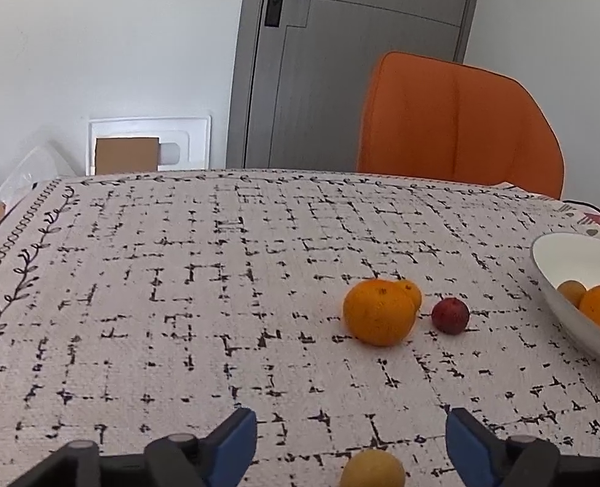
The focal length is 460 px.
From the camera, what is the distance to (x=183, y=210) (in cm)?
40.9

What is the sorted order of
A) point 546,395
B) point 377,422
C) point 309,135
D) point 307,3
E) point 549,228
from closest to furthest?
1. point 377,422
2. point 546,395
3. point 549,228
4. point 307,3
5. point 309,135

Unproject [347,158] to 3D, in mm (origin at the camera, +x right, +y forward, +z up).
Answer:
(184, 1806, 343)

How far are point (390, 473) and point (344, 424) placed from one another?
0.157 ft

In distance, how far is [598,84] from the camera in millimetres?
1024

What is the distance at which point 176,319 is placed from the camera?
26.5cm

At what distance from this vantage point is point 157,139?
159.5cm

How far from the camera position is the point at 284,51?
62.23 inches

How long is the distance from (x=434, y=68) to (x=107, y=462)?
0.89 meters

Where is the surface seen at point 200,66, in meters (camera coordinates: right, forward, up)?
(-0.369, 1.557, 0.648)

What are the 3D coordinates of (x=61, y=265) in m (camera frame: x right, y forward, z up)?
(-0.183, 0.316, -0.011)

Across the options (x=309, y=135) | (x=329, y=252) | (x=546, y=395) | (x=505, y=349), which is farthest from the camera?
(x=309, y=135)

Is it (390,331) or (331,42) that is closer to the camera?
(390,331)

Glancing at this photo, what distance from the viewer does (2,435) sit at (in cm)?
17.4

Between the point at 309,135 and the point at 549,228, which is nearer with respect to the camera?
the point at 549,228

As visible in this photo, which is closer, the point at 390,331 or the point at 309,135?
the point at 390,331

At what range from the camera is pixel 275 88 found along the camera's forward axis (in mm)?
1639

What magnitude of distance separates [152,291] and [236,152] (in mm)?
1487

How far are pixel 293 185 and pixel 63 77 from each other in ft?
4.64

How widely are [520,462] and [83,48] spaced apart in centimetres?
176.3

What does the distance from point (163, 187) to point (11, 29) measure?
1478mm

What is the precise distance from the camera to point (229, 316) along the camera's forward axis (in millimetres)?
272

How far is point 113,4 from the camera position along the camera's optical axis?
1378 mm
